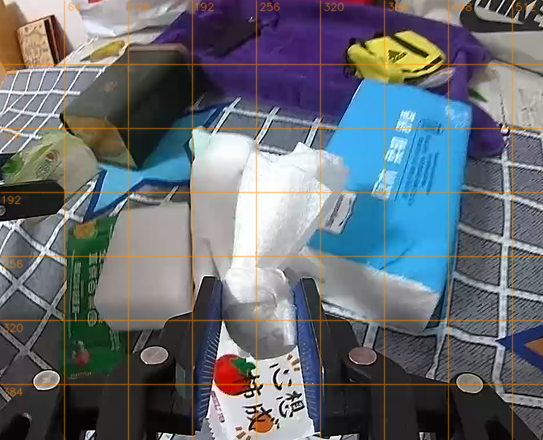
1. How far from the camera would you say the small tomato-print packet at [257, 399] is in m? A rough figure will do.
0.17 meters
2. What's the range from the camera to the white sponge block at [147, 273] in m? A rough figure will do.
0.18 meters
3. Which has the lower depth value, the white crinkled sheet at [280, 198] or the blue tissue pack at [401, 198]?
The white crinkled sheet
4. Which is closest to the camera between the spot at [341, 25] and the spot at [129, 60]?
The spot at [129, 60]
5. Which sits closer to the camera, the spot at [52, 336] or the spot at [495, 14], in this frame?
The spot at [52, 336]
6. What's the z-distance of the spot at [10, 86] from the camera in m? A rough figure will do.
0.45 meters
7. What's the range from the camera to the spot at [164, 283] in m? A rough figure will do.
0.18 meters
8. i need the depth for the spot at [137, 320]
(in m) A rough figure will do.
0.18 meters
